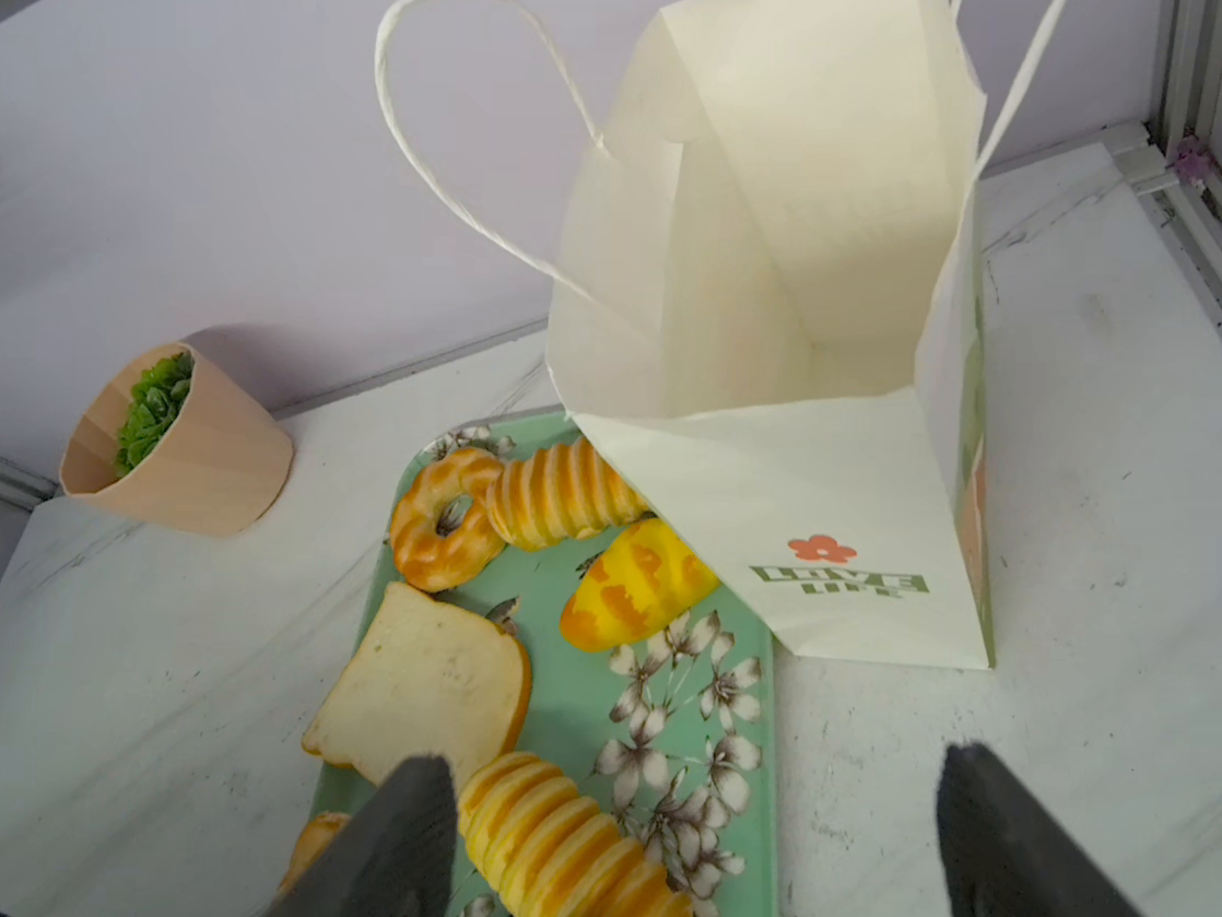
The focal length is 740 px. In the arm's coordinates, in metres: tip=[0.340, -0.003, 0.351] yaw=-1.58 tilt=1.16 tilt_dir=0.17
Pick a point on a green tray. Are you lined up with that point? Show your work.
Green tray: pixel (712, 836)
Spot straight below the gripper: (963, 915)
Error right in the picture ≈ -0.120 m
Error up in the picture ≈ 0.035 m
Picture right, in the arm's axes = (cos(yaw), sin(yaw)) = (cos(-1.58), sin(-1.58)) = (-0.009, -1.000)
Picture up, in the arm's axes = (-sin(yaw), cos(yaw)) = (1.000, -0.009)
Move = error right * picture right + error up * picture up = -0.120 * (-0.009, -1.000) + 0.035 * (1.000, -0.009) = (0.036, 0.120) m
Goal = tip + move = (0.340, -0.003) + (0.036, 0.120) = (0.376, 0.117) m
Length of the move = sqrt(0.036^2 + 0.120^2) = 0.125 m
Lined up (within 0.02 m)? 0.125 >= 0.02, so no
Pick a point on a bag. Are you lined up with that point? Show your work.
Bag: pixel (770, 308)
Spot straight below the gripper: (963, 915)
Error right in the picture ≈ -0.040 m
Error up in the picture ≈ 0.289 m
Picture right, in the arm's axes = (cos(yaw), sin(yaw)) = (cos(-1.58), sin(-1.58)) = (-0.009, -1.000)
Picture up, in the arm's axes = (-sin(yaw), cos(yaw)) = (1.000, -0.009)
Move = error right * picture right + error up * picture up = -0.040 * (-0.009, -1.000) + 0.289 * (1.000, -0.009) = (0.289, 0.037) m
Goal = tip + move = (0.340, -0.003) + (0.289, 0.037) = (0.629, 0.034) m
Length of the move = sqrt(0.289^2 + 0.037^2) = 0.291 m
Lined up (within 0.02 m)? 0.291 >= 0.02, so no
